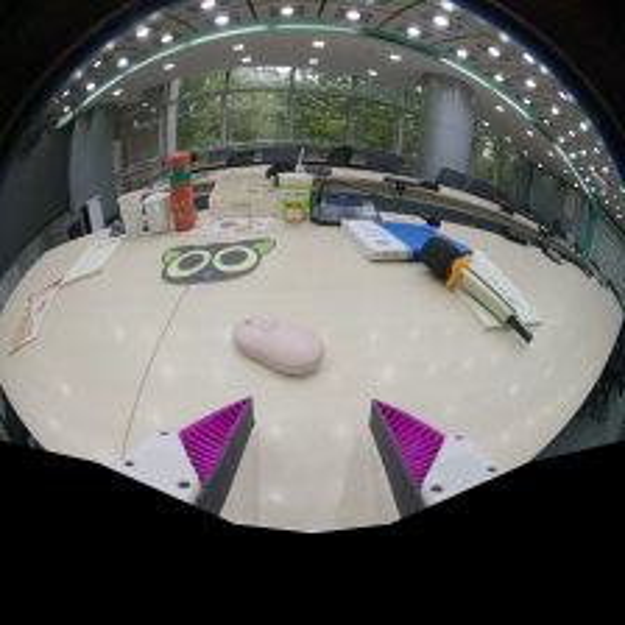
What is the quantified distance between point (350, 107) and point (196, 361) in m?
5.742

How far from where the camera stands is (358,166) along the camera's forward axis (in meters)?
2.986

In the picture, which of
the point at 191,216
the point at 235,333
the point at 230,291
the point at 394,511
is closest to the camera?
the point at 394,511

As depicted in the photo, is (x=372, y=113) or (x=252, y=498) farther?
(x=372, y=113)

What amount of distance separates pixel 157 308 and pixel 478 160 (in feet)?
25.516

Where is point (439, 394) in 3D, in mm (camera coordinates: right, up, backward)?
(138, -91, -230)

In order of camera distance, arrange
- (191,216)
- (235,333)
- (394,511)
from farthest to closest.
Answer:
(191,216) > (235,333) > (394,511)

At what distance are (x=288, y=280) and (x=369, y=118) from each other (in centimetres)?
566.6

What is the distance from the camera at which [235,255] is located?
45.5 cm

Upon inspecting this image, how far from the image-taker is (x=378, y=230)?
54.9 cm

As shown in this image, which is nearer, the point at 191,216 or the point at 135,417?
the point at 135,417

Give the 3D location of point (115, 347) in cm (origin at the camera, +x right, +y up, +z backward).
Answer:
(-26.8, -4.8, -24.6)

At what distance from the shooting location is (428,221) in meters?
0.597

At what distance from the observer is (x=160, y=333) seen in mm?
277

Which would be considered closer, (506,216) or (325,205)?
(325,205)

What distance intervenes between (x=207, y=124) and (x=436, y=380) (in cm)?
559.6

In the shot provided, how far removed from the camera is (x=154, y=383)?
217mm

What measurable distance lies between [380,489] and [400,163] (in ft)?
11.291

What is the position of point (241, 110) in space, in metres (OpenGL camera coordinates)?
(-1.459, 4.107, -3.486)

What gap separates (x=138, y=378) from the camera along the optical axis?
8.59 inches

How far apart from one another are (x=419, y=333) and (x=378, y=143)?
575.7 cm

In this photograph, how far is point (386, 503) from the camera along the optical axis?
14.2 centimetres

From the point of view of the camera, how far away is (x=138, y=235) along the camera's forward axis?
564 mm
